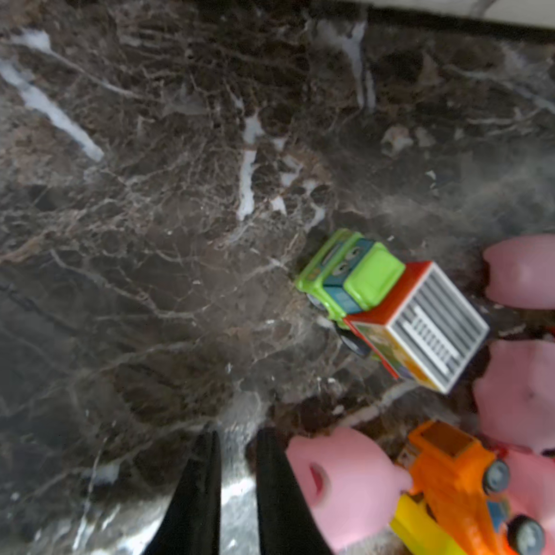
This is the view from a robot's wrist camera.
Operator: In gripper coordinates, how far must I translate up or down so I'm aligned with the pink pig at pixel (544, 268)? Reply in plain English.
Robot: The TCP, moving up or down in the gripper frame to center on the pink pig at pixel (544, 268), needs to go 0.032 metres up.
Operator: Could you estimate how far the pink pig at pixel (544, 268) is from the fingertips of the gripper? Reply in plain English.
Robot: The straight-line distance between the gripper tips and the pink pig at pixel (544, 268) is 0.136 metres.
